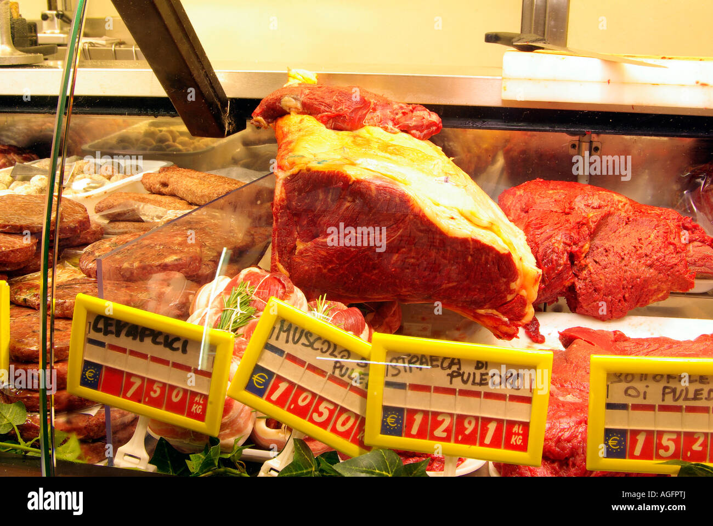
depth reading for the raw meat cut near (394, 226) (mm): 766
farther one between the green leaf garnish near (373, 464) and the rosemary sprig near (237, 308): rosemary sprig
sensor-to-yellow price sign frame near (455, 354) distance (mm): 579
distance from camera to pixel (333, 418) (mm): 607
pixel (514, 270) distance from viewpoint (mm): 787
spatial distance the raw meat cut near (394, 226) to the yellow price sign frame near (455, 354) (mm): 230
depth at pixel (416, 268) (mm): 790
